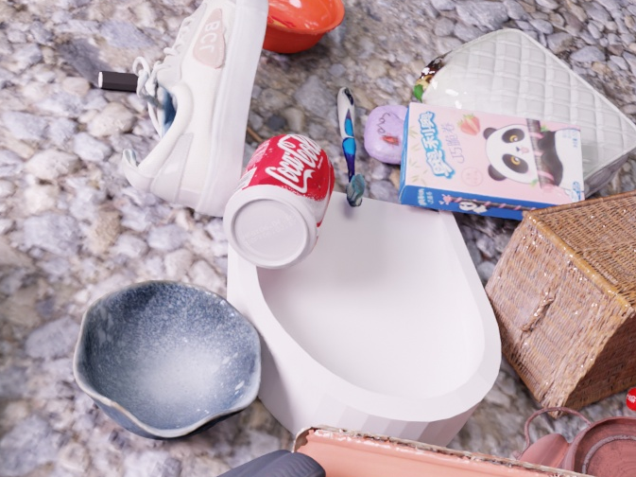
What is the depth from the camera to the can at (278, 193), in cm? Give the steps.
Edges: (314, 141), (249, 262)
Physical size across the line of sight: about 9.6 cm
Size in the image = sqrt((314 - 249)^2 + (262 - 141)^2) = 137 px
Focal length: about 870 px
Distance = focal length * physical size / size in the image = 870 * 9.6 / 137 = 61.0 cm
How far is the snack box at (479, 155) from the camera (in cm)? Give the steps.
Edges: (401, 153), (582, 177)
Physical size across the line of sight: about 15.6 cm
Size in the image = sqrt((582 - 401)^2 + (177 - 153)^2) = 183 px
Distance = focal length * physical size / size in the image = 870 * 15.6 / 183 = 74.2 cm
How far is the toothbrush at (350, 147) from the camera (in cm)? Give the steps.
Edges: (344, 87), (357, 206)
Physical size across the line of sight: about 10.5 cm
Size in the image = sqrt((357 - 344)^2 + (206 - 87)^2) = 120 px
Distance = focal length * physical size / size in the image = 870 * 10.5 / 120 = 76.1 cm
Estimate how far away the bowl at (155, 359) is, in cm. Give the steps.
Edges: (73, 359), (260, 359)
Physical size across the line of sight: about 11.2 cm
Size in the image = 260 - 73 = 187 px
Distance = focal length * physical size / size in the image = 870 * 11.2 / 187 = 52.1 cm
